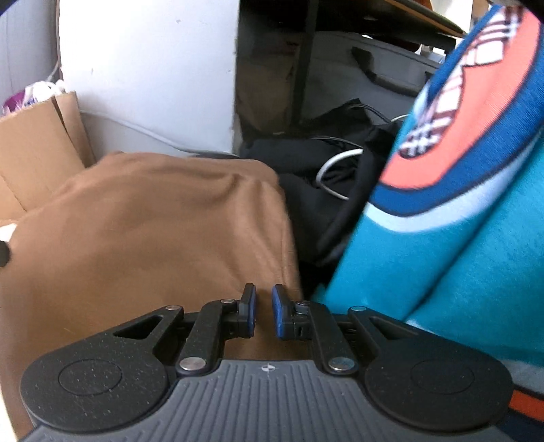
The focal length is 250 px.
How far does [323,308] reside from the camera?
0.093 meters

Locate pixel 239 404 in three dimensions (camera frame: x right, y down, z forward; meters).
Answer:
(-0.007, 0.036, 0.044)

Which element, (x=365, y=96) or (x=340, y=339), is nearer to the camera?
(x=340, y=339)

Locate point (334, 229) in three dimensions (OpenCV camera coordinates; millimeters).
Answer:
(53, -4, 207)

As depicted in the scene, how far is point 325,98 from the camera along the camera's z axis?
434 mm

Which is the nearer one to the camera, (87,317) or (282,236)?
(87,317)

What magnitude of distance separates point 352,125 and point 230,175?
1.047 feet

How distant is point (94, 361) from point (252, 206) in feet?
0.544

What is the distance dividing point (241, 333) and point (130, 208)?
0.142 meters

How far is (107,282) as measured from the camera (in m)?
0.136

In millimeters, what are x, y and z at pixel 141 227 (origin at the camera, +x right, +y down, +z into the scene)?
(-97, -6, 168)

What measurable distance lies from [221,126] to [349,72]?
29.8cm

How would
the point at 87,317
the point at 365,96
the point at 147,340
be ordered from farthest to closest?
the point at 365,96, the point at 87,317, the point at 147,340

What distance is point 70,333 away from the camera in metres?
0.109

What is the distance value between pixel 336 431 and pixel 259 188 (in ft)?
0.646

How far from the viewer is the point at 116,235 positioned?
15.7 centimetres

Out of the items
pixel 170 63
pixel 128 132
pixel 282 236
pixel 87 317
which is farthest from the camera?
pixel 128 132

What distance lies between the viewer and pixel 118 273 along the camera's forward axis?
0.466 feet

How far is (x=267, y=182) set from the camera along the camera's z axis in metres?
0.223

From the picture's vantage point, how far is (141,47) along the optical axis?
19.9 cm

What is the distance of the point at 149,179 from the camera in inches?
7.80

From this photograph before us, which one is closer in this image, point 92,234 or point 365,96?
point 92,234

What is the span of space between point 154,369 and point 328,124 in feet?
1.564
